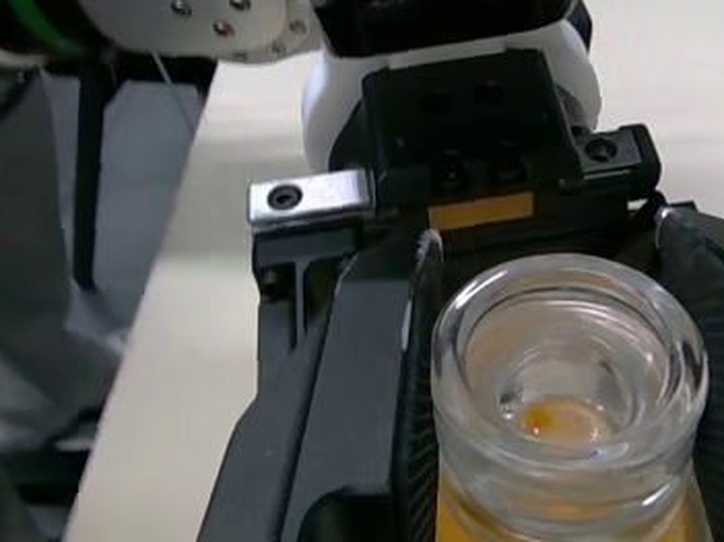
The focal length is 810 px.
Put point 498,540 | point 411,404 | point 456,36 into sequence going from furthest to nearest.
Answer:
point 456,36, point 498,540, point 411,404

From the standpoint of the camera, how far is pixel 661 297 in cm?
8.5

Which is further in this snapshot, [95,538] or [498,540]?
[95,538]

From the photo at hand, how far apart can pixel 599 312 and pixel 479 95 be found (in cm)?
6.4

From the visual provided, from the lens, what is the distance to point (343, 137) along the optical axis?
15.7 cm

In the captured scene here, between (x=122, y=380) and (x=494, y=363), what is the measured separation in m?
0.203

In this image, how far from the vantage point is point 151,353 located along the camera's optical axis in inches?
11.03

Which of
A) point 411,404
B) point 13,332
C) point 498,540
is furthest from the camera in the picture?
point 13,332

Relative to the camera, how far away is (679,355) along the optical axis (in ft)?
0.264

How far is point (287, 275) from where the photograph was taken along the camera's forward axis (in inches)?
5.34

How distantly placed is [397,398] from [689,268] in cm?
4.0

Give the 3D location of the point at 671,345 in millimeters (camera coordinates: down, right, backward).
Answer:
(8, 32, -82)

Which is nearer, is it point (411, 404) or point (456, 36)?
point (411, 404)

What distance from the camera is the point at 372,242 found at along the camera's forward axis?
13.8 centimetres

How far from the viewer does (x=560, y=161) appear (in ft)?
0.432

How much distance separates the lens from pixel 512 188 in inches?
5.17

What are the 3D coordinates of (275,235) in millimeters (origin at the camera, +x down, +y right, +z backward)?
(-6, -14, -136)

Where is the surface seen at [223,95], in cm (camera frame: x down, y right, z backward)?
(-8.0, -6.2, -37.4)

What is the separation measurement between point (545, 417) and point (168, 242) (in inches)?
9.50

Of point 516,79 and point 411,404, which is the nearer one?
point 411,404

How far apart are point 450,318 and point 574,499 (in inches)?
0.89

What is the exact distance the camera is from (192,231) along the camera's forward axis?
12.51 inches

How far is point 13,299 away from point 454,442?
90.8 centimetres
